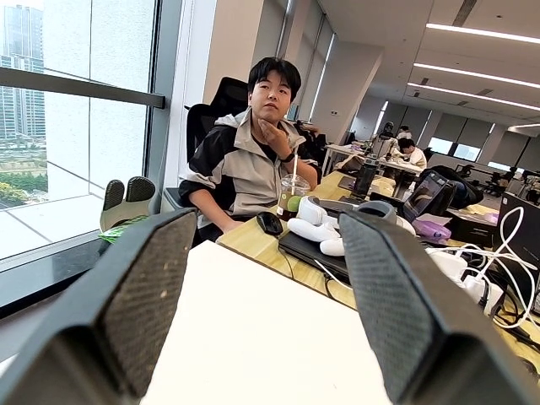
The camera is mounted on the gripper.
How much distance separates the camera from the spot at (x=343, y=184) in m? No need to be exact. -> Looks like 1.58 m.
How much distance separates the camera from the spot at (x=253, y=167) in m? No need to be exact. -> Looks like 1.02 m.
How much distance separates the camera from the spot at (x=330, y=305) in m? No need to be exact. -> Looks like 0.46 m.
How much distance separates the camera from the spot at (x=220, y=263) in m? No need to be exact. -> Looks like 0.50 m.
